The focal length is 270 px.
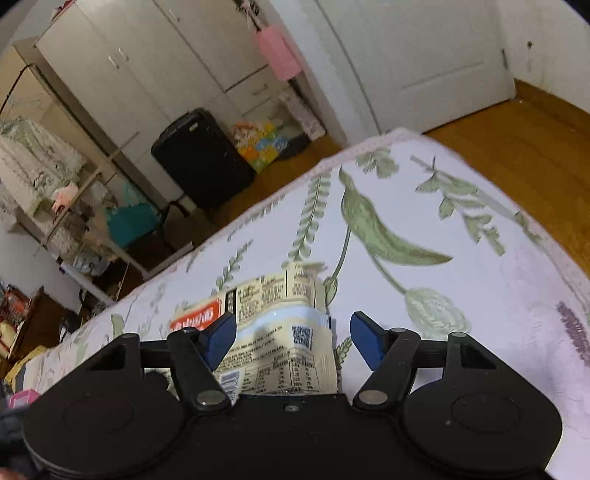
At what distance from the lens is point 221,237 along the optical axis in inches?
14.90

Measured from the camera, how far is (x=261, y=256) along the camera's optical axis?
0.292 meters

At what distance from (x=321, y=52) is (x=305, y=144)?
69.4cm

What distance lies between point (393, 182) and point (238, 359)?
219 millimetres

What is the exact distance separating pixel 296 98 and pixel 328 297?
143.8 centimetres

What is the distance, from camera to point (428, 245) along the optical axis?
0.190m

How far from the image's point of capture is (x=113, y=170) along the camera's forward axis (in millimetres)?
1454

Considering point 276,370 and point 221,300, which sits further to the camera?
point 221,300

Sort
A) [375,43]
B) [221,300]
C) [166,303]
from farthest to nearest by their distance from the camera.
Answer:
[375,43] → [166,303] → [221,300]

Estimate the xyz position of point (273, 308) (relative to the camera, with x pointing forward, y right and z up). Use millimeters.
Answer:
(181, -12, -33)

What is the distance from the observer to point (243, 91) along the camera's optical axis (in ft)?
4.420

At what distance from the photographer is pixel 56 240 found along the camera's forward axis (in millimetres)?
1104

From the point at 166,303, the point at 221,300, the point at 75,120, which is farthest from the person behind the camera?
the point at 75,120

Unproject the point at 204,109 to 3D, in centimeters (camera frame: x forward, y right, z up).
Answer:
(134.2, -49.2, 84.1)

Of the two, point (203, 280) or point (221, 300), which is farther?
point (203, 280)

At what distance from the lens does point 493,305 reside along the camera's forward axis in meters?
0.136

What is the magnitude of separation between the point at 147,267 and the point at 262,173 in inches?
33.04

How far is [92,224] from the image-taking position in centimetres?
110.4

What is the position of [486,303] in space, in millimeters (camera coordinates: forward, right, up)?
(140, 123, -28)

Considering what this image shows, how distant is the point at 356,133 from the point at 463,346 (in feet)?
3.636

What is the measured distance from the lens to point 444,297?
0.519 feet

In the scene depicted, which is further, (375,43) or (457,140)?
(457,140)

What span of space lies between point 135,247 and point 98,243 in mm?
250
